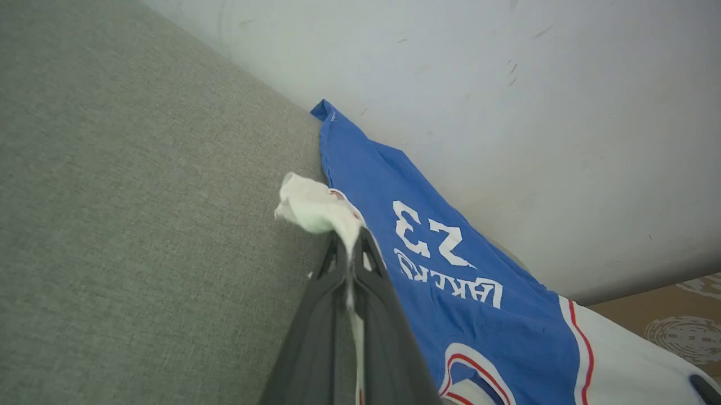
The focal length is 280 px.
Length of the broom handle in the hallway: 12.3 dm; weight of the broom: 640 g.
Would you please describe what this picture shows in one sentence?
A gripper holds some white fabric in front of a grey surface, with a blue jersey with white lettering and red and white trim lying beside a pale wall.
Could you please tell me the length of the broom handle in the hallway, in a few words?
It is 12.3 dm.
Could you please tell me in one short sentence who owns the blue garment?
Sorry, I can't tell who owns it from the photo.
How far back from the lens is the surface at [231, 314]? Reply in plain English.
About 0.188 metres from the camera.
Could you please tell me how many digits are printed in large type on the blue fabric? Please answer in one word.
Two
